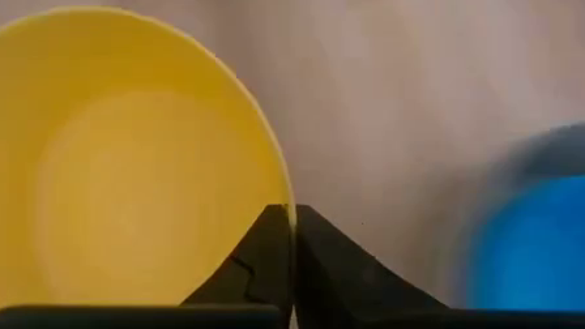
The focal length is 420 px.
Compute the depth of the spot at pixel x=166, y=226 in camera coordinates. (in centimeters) Around 13.6 centimeters.
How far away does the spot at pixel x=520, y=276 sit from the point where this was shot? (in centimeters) 20.9 centimeters, roughly.
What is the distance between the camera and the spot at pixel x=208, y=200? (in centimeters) Around 13.6 centimeters.
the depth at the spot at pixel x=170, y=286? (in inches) 5.4 inches or so.
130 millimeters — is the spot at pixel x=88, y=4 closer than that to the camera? nope
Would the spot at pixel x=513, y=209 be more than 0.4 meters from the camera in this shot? nope
